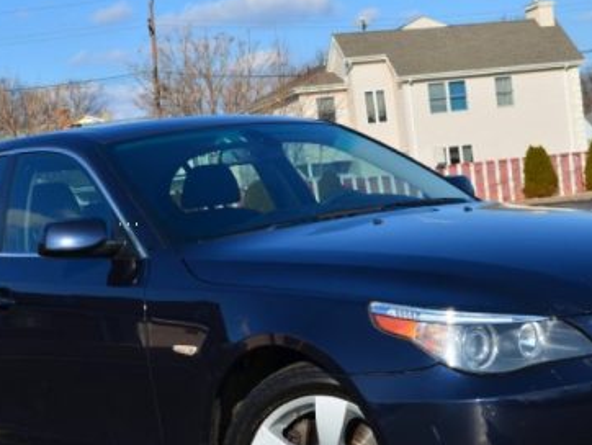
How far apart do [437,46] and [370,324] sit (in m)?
52.1

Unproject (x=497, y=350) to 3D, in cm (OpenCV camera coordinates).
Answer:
(61, 38, 403)

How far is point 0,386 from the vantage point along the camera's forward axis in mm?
5652

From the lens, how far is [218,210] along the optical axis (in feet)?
17.1

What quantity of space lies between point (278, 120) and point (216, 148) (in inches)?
24.2

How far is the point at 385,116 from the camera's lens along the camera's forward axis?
183 ft

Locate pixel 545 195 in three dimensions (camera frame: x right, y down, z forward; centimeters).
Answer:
(727, -79, 3936)

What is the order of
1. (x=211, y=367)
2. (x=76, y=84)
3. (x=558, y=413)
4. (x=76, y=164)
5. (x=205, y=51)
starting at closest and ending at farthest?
(x=558, y=413) < (x=211, y=367) < (x=76, y=164) < (x=205, y=51) < (x=76, y=84)

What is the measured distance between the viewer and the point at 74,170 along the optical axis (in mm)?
5562

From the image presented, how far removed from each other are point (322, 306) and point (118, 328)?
1.01 metres

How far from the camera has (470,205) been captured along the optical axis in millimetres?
5590

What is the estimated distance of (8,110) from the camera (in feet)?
206

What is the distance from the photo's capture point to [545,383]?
3.96 m

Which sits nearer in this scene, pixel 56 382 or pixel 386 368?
pixel 386 368

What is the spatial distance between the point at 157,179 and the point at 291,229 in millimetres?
626

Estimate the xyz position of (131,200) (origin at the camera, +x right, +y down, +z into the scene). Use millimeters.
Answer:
(-628, -84, 5184)

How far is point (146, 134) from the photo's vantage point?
224 inches

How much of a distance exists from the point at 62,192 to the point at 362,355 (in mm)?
1913

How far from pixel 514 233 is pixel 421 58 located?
50.7 meters

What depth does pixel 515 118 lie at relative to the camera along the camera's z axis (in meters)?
54.2

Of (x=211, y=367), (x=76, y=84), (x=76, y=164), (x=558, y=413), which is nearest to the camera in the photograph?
(x=558, y=413)

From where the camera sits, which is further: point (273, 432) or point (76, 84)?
point (76, 84)
